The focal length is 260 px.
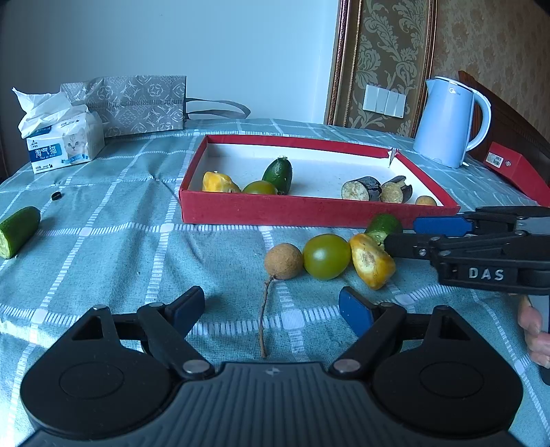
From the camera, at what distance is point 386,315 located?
8.7cm

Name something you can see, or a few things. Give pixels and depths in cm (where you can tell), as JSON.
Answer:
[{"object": "red tray", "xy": [320, 210], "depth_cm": 22.9}, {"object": "tissue pack", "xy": [62, 141], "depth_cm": 29.4}, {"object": "green tomato", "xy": [327, 256], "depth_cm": 17.3}, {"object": "stemmed longan", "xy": [284, 261], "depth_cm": 17.4}, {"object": "small black ring", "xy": [56, 196]}, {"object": "blue kettle", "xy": [447, 124], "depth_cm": 50.4}]

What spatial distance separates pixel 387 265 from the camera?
16.4 centimetres

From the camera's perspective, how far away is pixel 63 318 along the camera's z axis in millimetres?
123

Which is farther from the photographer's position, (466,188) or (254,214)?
(466,188)

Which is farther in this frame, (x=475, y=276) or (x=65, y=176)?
(x=65, y=176)

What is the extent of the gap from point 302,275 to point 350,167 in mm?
252

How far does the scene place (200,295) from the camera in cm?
13.6

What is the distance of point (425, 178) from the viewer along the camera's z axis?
32.3cm

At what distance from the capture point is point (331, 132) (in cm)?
60.0

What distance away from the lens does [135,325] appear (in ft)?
0.270

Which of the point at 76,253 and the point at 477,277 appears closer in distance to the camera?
the point at 477,277

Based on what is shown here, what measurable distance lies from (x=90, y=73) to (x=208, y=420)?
0.928 metres

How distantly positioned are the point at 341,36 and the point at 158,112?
56.1 centimetres

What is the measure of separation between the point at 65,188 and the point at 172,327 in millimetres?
315

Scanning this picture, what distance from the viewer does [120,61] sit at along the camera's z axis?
0.562m

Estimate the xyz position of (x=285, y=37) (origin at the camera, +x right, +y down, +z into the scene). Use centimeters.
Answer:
(4.2, -58.6, 62.7)

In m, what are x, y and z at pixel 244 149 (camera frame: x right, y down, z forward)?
(-0.041, -0.120, 0.372)
